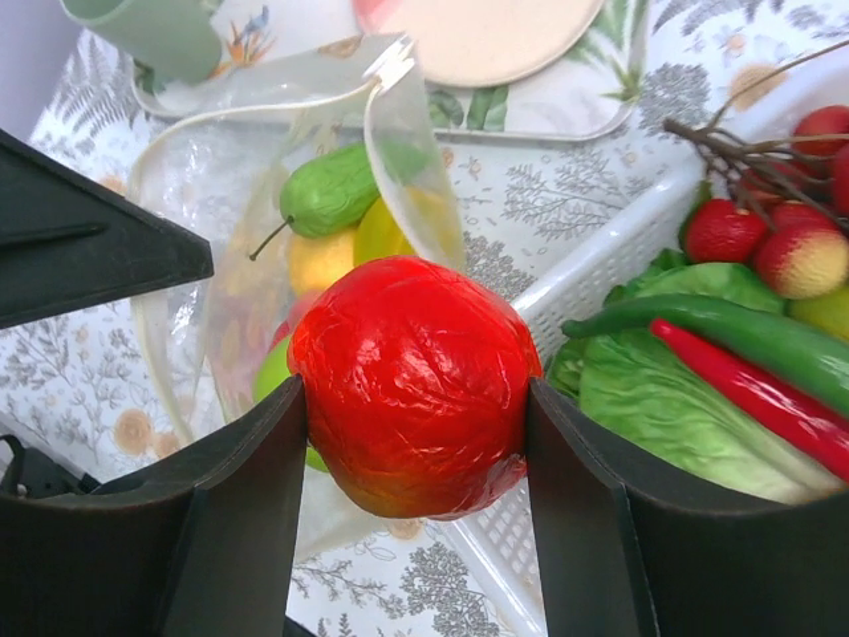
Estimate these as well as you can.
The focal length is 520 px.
Assuming the lens faces north, is the red fruit seen at [417, 364] east or west of the red chili seen at [788, 412]?
west

Suppose I flip the picture like a mirror. Where does the red chili seen at [788, 412] land relative to the red fruit seen at [417, 364]: right or left?
left

